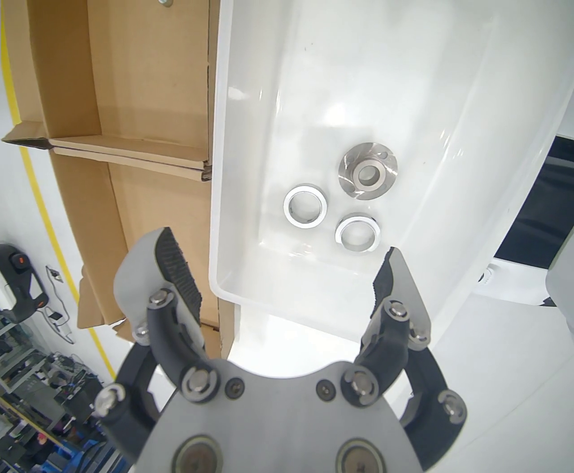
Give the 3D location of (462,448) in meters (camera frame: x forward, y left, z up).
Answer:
(1.357, -1.329, -1.524)

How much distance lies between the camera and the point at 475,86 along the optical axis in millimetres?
166

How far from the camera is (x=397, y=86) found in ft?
0.594

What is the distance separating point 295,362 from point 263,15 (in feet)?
1.518

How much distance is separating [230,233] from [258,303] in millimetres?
77

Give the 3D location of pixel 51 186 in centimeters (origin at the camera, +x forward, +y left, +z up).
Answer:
(130.0, 149.0, 34.7)

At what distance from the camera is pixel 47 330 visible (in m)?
2.288

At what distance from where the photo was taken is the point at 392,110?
190 millimetres

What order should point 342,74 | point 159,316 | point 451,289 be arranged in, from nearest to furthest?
point 159,316 → point 451,289 → point 342,74

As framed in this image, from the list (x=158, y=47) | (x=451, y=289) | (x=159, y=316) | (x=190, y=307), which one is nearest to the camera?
(x=159, y=316)

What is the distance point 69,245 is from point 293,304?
6.720 feet

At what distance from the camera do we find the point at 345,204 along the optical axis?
23.7cm

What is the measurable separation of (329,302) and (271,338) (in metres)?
0.176

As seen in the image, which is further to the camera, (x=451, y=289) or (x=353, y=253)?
(x=353, y=253)

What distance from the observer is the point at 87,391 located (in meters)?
2.373

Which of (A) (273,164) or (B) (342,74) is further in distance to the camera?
(A) (273,164)

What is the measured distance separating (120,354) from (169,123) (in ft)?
8.606

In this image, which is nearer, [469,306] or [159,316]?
[159,316]

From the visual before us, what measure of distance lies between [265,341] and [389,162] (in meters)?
0.328

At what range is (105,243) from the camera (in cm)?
32.7

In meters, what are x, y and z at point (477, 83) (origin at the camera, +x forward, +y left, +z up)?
(0.165, -0.168, 0.132)

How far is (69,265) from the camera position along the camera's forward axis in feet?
5.325

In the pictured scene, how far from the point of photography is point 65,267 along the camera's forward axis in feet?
5.397
